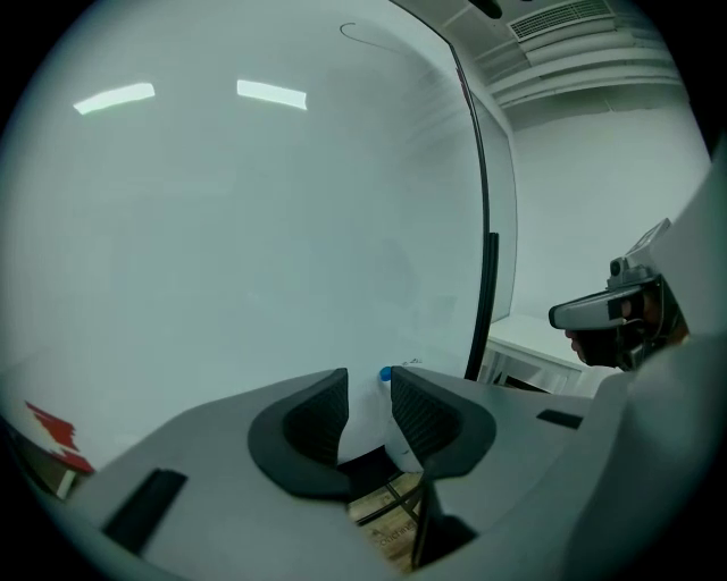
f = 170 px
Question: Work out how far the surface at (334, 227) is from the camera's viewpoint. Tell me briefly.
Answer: About 124 millimetres from the camera.

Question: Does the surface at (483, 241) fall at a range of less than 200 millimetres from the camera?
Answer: No

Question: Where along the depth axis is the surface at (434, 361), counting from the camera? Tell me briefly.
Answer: The depth is 218 millimetres.

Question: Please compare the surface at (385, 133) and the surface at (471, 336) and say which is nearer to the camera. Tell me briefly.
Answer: The surface at (385, 133) sits closer.

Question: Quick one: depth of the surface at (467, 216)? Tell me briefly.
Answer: 216 millimetres or so.

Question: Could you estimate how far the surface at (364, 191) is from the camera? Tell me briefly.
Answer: 132 millimetres, roughly.

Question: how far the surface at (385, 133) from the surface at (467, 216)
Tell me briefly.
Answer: approx 160 millimetres

